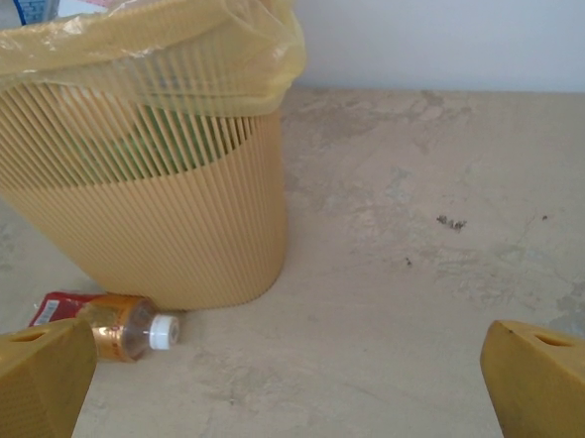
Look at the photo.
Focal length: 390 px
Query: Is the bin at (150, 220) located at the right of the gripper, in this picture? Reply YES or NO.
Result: NO
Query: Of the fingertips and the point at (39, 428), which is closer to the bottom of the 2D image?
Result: The point at (39, 428)
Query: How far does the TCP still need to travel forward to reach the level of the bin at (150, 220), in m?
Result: About 0.178m
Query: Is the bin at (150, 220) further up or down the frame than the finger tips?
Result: Up
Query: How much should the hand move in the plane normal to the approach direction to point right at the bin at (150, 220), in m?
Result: 0.102m left, 0.071m down
